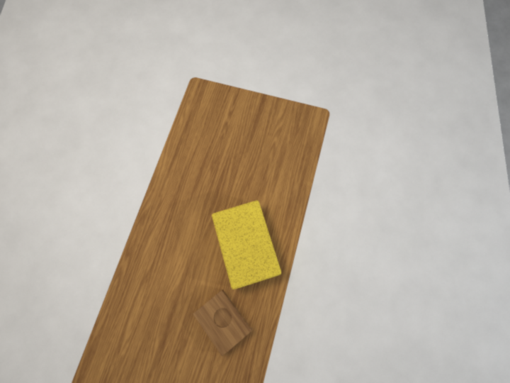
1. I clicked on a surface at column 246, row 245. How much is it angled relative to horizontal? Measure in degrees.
0 degrees.
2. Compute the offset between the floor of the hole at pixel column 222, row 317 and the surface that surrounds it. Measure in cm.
0.5 cm.
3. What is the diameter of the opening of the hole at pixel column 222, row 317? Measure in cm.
2.6 cm.
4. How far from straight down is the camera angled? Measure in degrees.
15 degrees.
